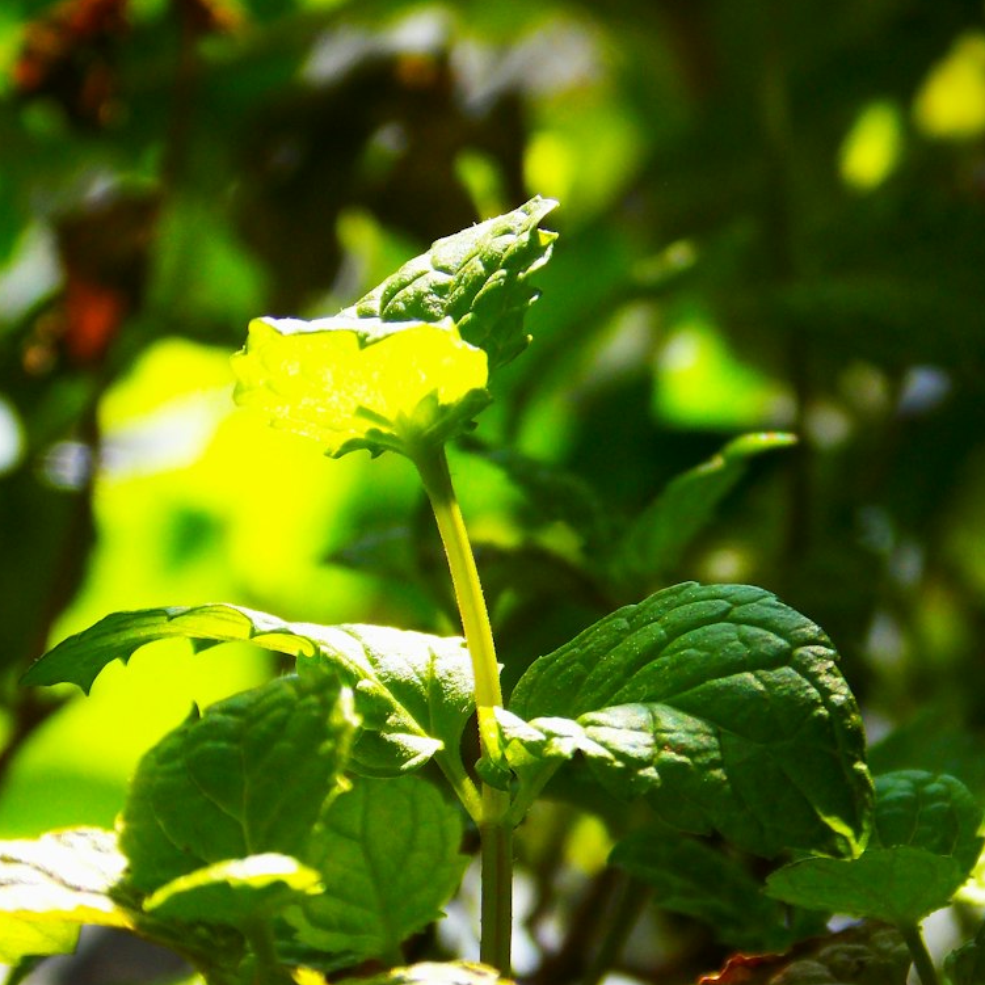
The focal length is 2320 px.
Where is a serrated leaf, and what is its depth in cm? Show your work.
Pixel: (353, 652)
Edges: (53, 648), (472, 701)
Size in pixels = √((472 − 53)² + (701 − 648)²) = 422 px
Real size ≈ 3.6 cm
Distance = focal length × real size / size in pixels = 2320 × 3.6 / 422 = 19.8 cm
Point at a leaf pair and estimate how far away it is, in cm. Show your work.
Pixel: (402, 345)
Edges: (273, 422), (552, 238)
Size in pixels = √((552 − 273)² + (422 − 238)²) = 334 px
Real size ≈ 2.8 cm
Distance = focal length × real size / size in pixels = 2320 × 2.8 / 334 = 19.4 cm
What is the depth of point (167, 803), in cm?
18.4
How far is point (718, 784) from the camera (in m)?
0.18
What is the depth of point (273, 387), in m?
0.20
